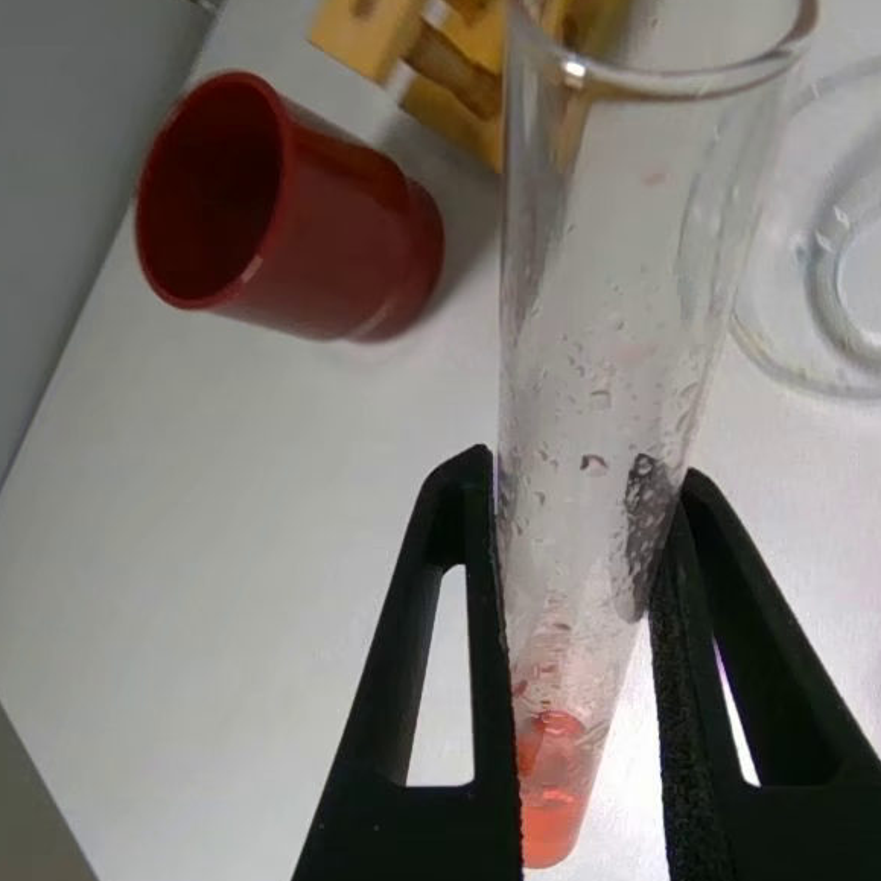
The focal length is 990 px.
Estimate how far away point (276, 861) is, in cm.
42.7
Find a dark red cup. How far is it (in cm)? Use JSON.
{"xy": [288, 227], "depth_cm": 31.6}
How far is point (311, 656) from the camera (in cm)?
42.0
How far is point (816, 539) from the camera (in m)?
0.298
